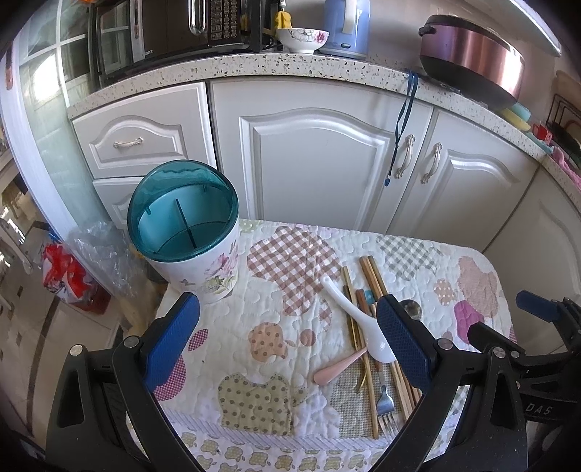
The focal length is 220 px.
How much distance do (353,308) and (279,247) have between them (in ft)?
0.461

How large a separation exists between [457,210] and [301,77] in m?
0.519

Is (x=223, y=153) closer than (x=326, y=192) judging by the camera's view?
Yes

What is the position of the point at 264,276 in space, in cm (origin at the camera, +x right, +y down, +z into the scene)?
(-3.1, 5.3, 30.3)

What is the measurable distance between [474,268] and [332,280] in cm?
29.5

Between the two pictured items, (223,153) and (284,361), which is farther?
(223,153)

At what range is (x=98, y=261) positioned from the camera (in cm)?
43.5

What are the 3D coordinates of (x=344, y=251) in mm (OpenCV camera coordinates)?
(88, 21, 335)

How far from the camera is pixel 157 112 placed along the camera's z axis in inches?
14.06

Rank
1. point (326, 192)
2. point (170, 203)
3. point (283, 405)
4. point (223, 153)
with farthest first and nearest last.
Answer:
point (326, 192) > point (223, 153) > point (170, 203) > point (283, 405)

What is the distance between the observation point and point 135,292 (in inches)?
20.72

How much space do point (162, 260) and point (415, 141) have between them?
479mm

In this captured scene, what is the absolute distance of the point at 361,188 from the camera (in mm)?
490

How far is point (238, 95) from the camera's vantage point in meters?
0.355

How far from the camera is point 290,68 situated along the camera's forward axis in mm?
295

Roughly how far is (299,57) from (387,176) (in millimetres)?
295

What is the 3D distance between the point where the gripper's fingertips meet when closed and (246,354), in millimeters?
146

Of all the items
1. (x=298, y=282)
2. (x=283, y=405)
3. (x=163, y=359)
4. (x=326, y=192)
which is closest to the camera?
(x=163, y=359)

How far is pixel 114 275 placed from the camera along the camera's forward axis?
1.523ft

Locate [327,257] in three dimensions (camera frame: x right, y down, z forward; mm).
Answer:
(59, 30, 325)

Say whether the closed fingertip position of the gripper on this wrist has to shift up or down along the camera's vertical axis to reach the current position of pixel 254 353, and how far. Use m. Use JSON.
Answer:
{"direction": "down", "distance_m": 0.097}

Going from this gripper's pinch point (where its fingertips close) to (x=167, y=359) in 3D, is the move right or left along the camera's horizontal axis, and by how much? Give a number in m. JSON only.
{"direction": "left", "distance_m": 0.049}

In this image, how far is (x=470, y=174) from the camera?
0.399 m

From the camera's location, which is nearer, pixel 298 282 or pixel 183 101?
pixel 298 282

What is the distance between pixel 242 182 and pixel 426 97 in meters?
0.442

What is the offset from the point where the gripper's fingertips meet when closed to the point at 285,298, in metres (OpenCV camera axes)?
(-0.002, 0.044, 0.149)

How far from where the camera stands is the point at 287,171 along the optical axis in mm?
479
